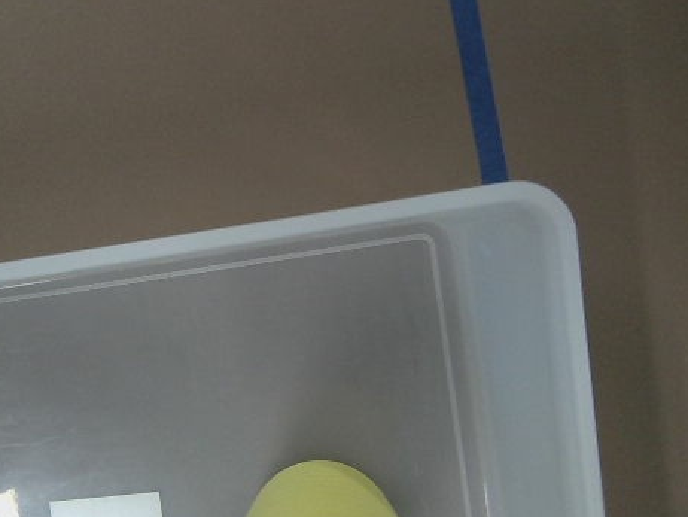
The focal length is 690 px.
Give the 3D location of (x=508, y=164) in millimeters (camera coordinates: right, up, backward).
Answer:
(62, 36, -271)

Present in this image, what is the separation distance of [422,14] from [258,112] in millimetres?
71

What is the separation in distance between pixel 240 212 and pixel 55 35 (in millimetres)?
97

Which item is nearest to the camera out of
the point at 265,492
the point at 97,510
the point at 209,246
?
the point at 209,246

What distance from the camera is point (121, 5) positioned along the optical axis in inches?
10.17

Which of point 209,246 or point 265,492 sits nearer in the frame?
point 209,246

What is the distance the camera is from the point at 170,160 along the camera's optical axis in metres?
0.264

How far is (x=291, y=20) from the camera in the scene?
0.262 metres

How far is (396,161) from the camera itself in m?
0.269

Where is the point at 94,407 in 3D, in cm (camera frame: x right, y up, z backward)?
(-10.0, -6.0, -26.9)

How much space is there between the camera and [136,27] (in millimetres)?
259

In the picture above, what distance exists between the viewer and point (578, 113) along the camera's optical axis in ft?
0.888

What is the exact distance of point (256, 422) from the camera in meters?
0.273

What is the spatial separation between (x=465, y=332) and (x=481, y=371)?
1.6cm

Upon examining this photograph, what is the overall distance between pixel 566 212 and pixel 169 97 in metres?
0.159

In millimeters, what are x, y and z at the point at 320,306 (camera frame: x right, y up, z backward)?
(-9, -19, -270)

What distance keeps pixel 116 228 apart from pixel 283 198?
0.066 meters

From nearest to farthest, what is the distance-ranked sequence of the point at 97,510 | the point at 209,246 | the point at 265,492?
1. the point at 209,246
2. the point at 265,492
3. the point at 97,510

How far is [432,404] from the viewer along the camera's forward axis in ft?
0.903

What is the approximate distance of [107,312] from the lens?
0.266 m

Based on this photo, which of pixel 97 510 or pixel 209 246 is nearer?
pixel 209 246

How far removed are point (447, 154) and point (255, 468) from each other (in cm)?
14.5

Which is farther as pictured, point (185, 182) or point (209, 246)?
point (185, 182)
